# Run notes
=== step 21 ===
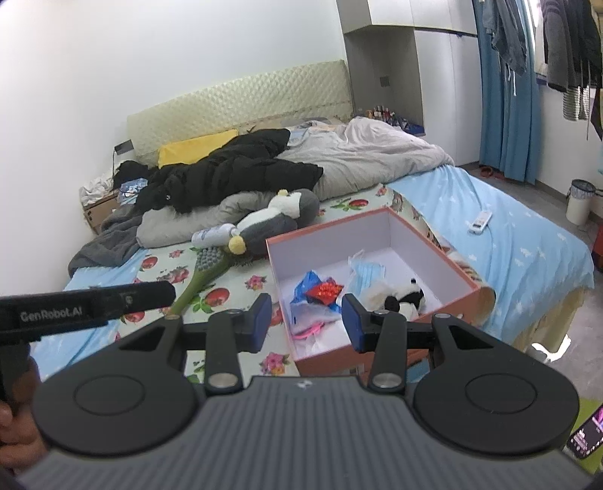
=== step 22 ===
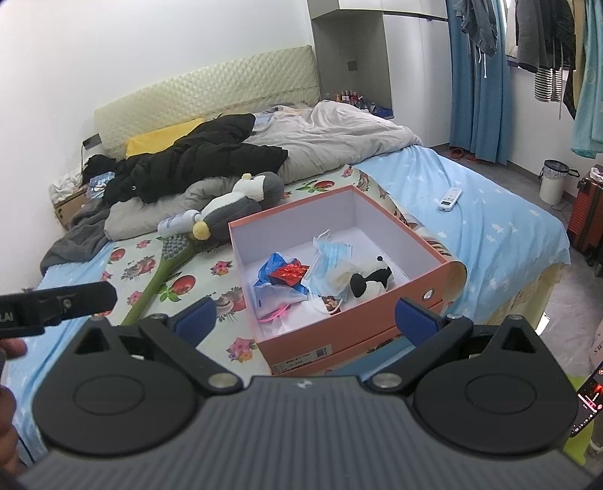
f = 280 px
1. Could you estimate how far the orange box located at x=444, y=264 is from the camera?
That's 38.0 centimeters.
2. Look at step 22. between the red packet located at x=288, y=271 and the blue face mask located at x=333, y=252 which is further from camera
The blue face mask sits farther back.
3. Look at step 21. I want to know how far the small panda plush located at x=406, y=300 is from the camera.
I'd estimate 47.2 centimeters.
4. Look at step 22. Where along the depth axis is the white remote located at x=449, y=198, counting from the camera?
About 72.7 centimeters.
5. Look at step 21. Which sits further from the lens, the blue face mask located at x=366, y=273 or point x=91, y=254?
Point x=91, y=254 is farther.
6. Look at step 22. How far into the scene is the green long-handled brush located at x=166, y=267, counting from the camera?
66.8 centimeters, roughly.
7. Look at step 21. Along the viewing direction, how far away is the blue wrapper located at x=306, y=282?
57.8 centimeters or so.
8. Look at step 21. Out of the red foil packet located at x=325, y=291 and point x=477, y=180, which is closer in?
The red foil packet located at x=325, y=291, I think.
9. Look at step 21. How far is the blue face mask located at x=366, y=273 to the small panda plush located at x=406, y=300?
Straight line: 17.4 centimeters.
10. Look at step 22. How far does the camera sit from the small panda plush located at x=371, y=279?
I'd say 47.6 centimeters.
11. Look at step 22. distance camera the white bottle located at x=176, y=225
Roughly 72.4 centimeters from the viewpoint.
